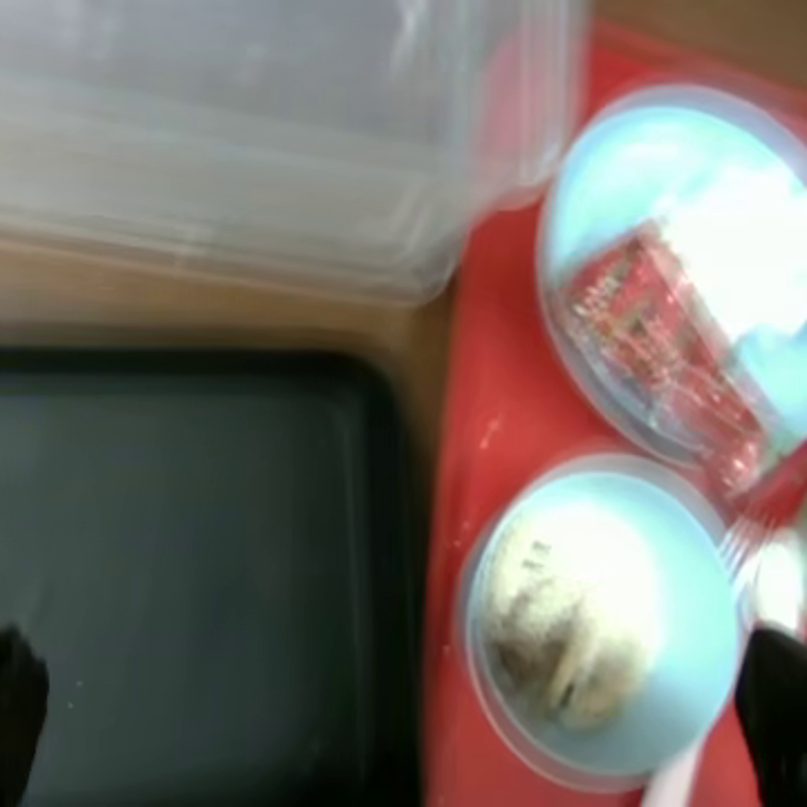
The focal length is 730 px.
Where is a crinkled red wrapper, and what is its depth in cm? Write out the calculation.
Location: (642, 326)
Edge pixels: (597, 258), (754, 479)
Size in pixels = sqrt((754 - 597)**2 + (479 - 258)**2) = 271 px
Physical size ~ 13.4 cm
Depth = focal length * physical size / size in pixels = 730 * 13.4 / 271 = 36.1 cm
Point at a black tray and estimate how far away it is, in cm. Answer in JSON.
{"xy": [137, 503], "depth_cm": 27.6}
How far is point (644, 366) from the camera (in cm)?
32.8
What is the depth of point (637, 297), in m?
0.332
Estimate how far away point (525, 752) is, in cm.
30.7
